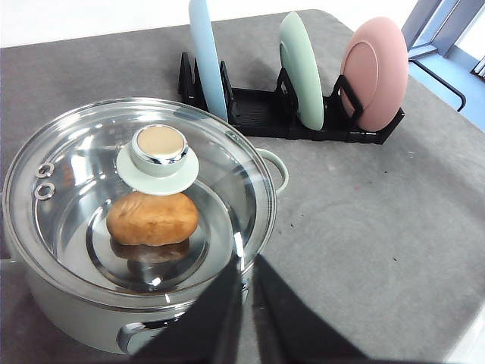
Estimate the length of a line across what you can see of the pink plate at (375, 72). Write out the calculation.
Physical size ~ 19.4 cm
Opposite edges: (374, 17), (374, 131)
Size in the image = 131 - 17 = 114 px
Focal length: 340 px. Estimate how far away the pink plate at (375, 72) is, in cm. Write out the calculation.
Distance from the camera = focal length * physical size / size in the image = 340 * 19.4 / 114 = 57.9 cm
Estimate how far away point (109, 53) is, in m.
0.663
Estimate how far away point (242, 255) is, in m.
0.324
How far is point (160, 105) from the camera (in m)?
0.403
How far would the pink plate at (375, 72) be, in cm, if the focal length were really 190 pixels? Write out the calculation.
Distance from the camera = focal length * physical size / size in the image = 190 * 19.4 / 114 = 32.3 cm
